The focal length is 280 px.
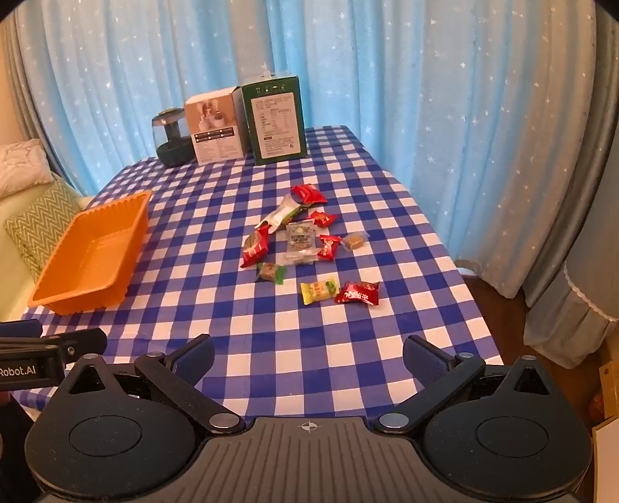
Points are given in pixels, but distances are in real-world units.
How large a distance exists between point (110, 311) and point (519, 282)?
150.0 cm

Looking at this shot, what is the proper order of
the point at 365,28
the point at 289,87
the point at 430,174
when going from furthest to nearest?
the point at 430,174
the point at 365,28
the point at 289,87

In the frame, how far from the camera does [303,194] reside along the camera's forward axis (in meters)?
0.520

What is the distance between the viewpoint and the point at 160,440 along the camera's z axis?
46 mm

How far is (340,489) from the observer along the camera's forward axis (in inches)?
1.52

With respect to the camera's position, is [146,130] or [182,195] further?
[146,130]

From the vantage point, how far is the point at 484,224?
3.587ft

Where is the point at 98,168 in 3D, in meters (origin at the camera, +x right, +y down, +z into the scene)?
(-1.101, -0.522, 1.162)

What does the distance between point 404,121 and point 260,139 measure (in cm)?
51.8

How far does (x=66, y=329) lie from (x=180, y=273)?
9.28 inches

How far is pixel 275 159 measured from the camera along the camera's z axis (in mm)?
659

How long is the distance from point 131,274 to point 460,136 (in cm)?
99.5

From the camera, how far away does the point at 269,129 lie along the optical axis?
609 millimetres

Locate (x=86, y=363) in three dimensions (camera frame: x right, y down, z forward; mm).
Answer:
(-70, 30, 68)

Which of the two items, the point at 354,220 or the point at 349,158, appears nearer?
the point at 354,220

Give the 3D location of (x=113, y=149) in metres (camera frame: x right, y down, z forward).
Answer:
(-0.938, -0.569, 1.076)

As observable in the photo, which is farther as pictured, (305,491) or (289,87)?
(289,87)

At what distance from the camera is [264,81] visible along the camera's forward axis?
1.735ft

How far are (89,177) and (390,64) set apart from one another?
1.558m

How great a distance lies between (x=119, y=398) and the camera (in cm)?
5.6

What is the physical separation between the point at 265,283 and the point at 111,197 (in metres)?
0.617

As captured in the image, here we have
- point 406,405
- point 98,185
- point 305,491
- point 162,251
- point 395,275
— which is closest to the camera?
point 305,491

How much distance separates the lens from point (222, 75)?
33.52 inches
